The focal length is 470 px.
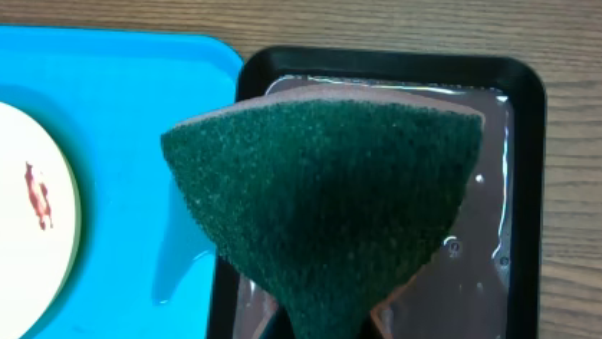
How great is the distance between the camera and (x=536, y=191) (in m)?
0.27

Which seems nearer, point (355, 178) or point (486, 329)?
point (355, 178)

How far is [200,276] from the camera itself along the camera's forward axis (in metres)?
0.32

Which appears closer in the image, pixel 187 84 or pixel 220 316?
pixel 220 316

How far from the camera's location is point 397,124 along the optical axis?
0.07m

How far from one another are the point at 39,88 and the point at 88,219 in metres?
0.11

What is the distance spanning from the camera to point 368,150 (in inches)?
2.67

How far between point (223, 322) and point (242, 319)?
0.02 meters

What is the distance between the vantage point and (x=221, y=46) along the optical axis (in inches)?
12.97

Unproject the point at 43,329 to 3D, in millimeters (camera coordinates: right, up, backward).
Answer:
(-179, -112, -335)

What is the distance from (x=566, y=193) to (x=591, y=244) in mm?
35

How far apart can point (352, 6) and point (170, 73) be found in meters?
0.14

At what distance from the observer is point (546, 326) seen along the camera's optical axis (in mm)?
283

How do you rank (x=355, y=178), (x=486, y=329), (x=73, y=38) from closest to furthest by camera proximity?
(x=355, y=178) → (x=486, y=329) → (x=73, y=38)

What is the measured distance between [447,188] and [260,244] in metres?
0.03

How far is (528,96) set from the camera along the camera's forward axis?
0.917 ft

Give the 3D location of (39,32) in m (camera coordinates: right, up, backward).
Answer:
(-0.201, 0.106, -0.362)

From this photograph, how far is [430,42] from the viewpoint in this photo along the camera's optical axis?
319 millimetres

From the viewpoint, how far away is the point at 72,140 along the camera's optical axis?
0.35m

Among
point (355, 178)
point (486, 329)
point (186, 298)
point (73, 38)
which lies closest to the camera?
point (355, 178)

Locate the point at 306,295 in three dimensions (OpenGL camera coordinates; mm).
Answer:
(1, -20, -74)

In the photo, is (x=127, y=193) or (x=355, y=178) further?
(x=127, y=193)
